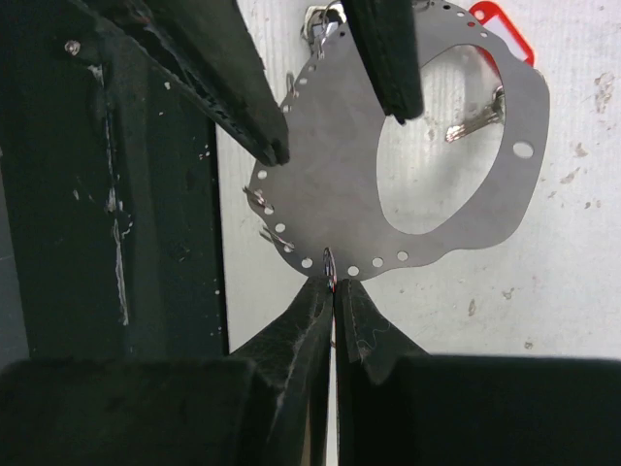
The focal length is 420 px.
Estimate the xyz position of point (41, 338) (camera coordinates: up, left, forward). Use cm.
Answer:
(-7.1, 18.1, 29.5)

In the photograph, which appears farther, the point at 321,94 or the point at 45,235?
the point at 45,235

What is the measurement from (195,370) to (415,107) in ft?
0.215

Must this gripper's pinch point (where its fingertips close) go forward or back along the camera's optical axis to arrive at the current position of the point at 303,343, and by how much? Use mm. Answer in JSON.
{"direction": "back", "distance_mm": 63}

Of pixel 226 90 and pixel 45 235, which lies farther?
pixel 45 235

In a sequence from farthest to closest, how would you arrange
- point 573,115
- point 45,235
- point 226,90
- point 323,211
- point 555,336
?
point 45,235
point 555,336
point 573,115
point 323,211
point 226,90

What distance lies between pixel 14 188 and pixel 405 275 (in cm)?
25.2

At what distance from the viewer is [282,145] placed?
0.094 meters

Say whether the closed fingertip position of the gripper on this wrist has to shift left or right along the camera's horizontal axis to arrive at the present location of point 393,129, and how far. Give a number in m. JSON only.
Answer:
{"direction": "right", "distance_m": 0.041}

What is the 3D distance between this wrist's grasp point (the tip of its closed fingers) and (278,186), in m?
0.040

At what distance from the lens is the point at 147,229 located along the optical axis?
0.273 meters

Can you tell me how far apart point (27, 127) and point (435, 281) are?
0.268m

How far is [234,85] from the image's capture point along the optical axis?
0.075 m

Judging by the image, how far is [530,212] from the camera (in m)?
0.244

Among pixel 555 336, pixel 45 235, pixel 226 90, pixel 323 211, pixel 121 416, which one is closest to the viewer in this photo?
pixel 121 416

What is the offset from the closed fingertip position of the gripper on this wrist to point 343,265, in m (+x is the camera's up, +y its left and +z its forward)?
(0.006, -0.004, 0.004)

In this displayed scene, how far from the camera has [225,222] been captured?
0.267 metres

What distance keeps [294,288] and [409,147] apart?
4.44 inches

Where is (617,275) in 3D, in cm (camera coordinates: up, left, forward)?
(-2.6, -19.0, 24.5)

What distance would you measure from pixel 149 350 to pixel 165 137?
0.140 metres

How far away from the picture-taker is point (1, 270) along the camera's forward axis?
0.289 m

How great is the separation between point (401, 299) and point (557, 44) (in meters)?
0.174

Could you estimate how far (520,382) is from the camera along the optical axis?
3.2 cm

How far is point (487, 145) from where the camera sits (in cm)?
24.0

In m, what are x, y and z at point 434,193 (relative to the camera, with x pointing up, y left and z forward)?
(0.024, -0.075, 0.249)

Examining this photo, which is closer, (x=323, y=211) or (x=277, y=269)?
(x=323, y=211)

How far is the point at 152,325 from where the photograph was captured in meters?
0.285
